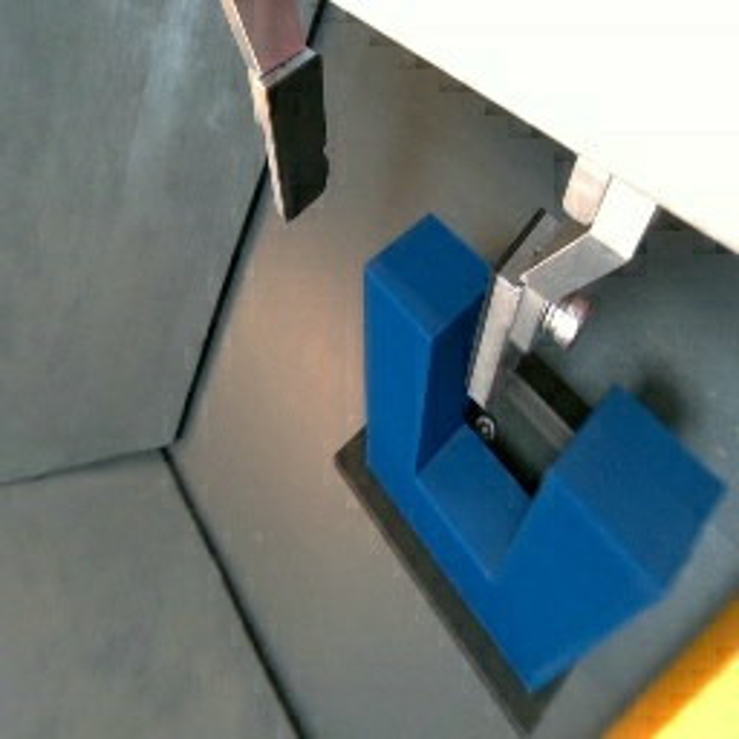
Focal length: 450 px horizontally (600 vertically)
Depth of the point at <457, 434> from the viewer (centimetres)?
Around 18.8 centimetres.
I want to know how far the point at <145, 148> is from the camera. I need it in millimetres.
Around 291 millimetres.
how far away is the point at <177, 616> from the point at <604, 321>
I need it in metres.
Around 0.308 metres.
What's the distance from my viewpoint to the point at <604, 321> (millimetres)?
Around 185 millimetres.
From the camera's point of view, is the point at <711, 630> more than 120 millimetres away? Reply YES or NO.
YES.
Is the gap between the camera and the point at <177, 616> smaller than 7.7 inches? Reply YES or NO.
NO.
